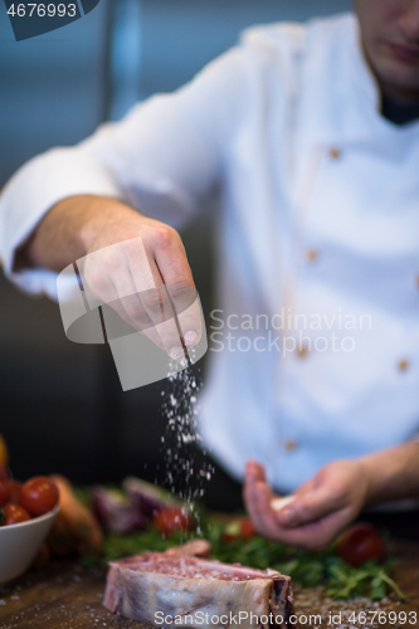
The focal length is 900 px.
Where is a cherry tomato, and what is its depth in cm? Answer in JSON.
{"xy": [360, 545], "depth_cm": 63.9}
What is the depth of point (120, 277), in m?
0.49
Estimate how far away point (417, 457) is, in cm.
65.0
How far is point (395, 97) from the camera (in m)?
0.71
